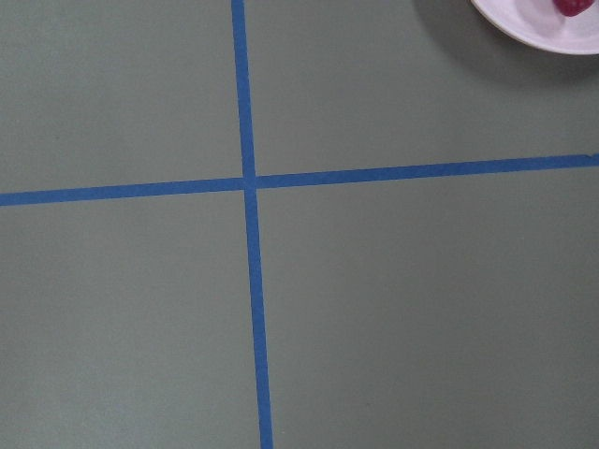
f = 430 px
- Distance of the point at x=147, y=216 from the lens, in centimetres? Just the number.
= 34.8
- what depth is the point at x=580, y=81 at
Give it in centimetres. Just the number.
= 33.8
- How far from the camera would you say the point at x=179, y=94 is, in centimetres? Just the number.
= 34.4
